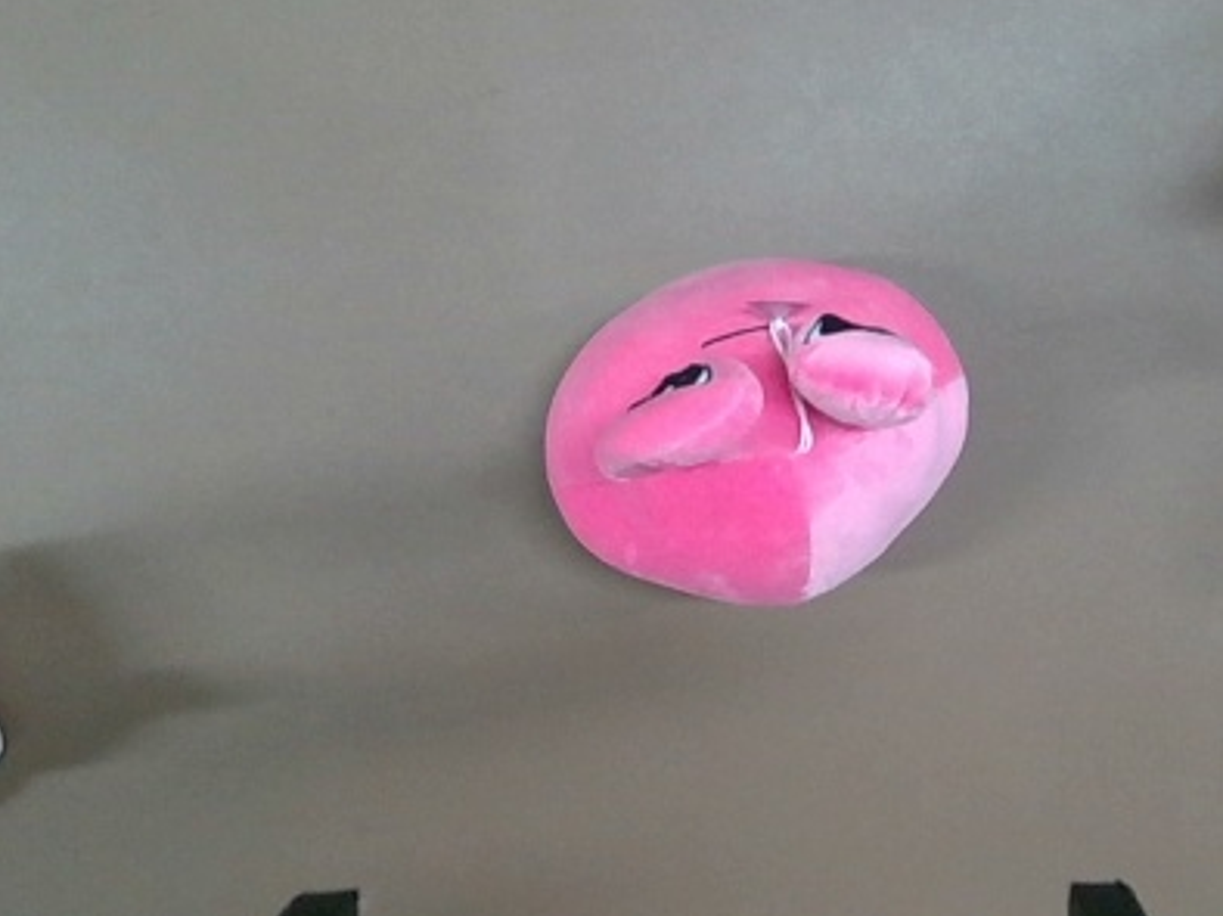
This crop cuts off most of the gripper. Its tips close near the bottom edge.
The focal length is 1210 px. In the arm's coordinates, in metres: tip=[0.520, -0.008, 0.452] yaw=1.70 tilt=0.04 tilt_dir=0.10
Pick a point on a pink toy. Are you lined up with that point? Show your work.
Pink toy: pixel (758, 426)
Where the gripper would land: (761, 497)
Error right in the picture ≈ 0.000 m
Error up in the picture ≈ 0.030 m
Picture right, in the arm's axes = (cos(yaw), sin(yaw)) = (cos(1.70), sin(1.70)) = (-0.129, 0.992)
Picture up, in the arm's axes = (-sin(yaw), cos(yaw)) = (-0.992, -0.129)
Move = error right · picture right + error up · picture up = 0.000 · (-0.129, 0.992) + 0.030 · (-0.992, -0.129) = (-0.030, -0.004) m
Target = tip + move = (0.520, -0.008) + (-0.030, -0.004) = (0.490, -0.012) m
Distance to move = √((-0.030)² + (-0.004)²) = 0.030 m
Lined up (within 0.02 m)? 0.030 ≥ 0.02, so no
